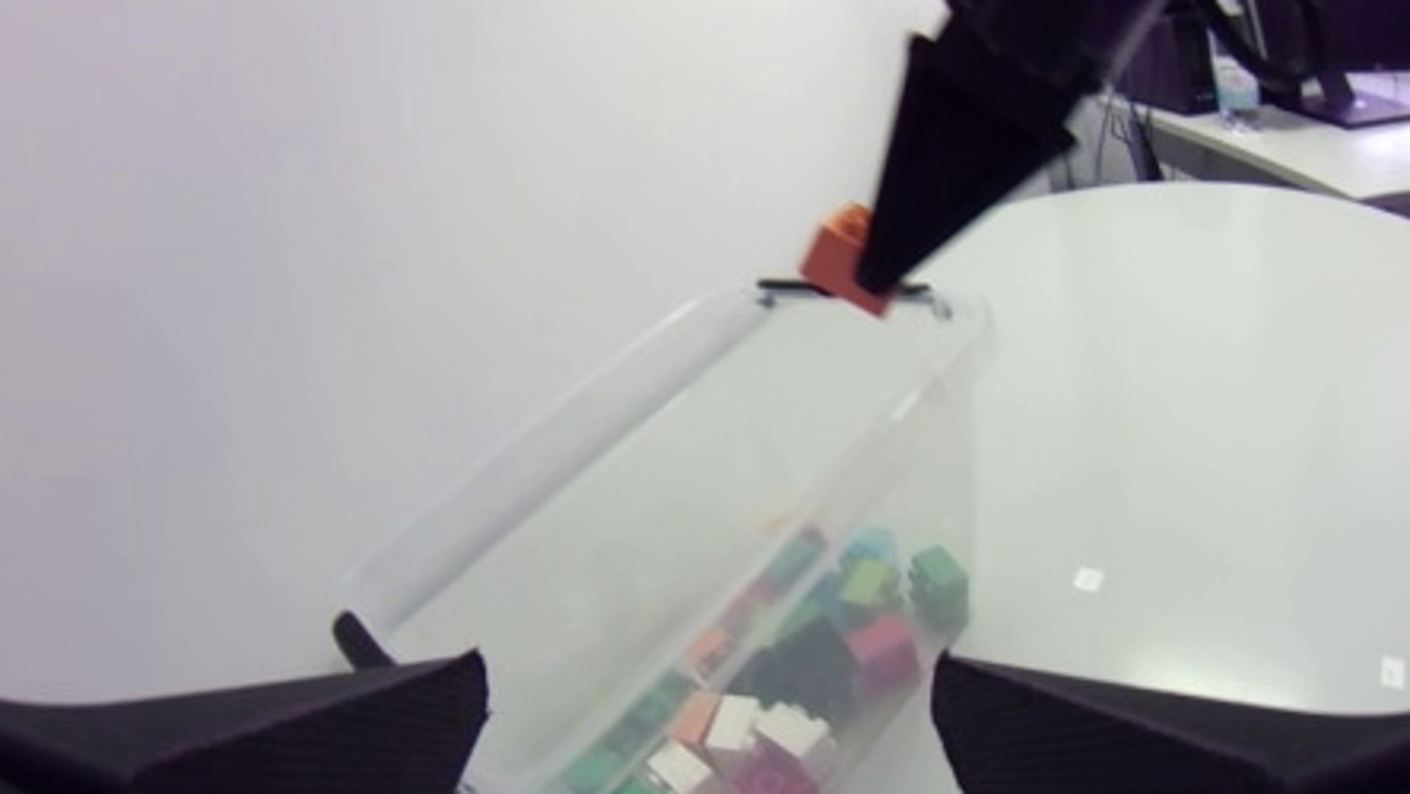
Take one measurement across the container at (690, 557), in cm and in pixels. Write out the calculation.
True span ≈ 23.1 cm
Opposite edges: (582, 388), (871, 742)
Span in the image = sqrt((871 - 582)^2 + (742 - 388)^2) = 457 px
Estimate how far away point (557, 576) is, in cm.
36.6
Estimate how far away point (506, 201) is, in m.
0.58
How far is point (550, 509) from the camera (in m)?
0.36
